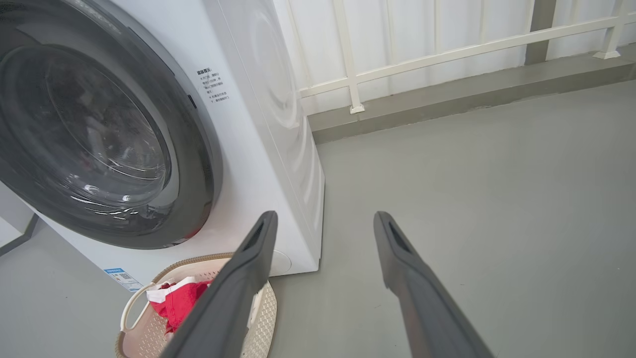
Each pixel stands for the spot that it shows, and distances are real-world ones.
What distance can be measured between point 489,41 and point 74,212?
5.510ft

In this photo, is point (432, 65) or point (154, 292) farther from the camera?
point (432, 65)

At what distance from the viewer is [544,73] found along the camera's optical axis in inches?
43.06

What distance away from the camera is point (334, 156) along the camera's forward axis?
1160mm

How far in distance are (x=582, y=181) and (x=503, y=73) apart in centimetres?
86.7

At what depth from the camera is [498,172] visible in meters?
0.777

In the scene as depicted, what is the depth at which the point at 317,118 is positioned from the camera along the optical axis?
4.566 feet

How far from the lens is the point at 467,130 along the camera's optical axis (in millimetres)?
1034

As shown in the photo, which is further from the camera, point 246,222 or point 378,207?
point 378,207

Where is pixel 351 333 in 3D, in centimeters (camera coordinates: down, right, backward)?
(28.3, 6.8, -51.2)

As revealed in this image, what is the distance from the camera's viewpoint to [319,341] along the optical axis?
516 millimetres

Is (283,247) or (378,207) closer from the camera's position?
(283,247)

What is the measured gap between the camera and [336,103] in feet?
4.562

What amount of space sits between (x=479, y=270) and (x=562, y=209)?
11.84 inches

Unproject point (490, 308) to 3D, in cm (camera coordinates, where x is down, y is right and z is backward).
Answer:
(21.7, 34.1, -47.5)

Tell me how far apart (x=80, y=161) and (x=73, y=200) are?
86 mm

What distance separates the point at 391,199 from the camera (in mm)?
819

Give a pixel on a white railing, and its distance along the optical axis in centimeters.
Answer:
(446, 55), 115.4 centimeters
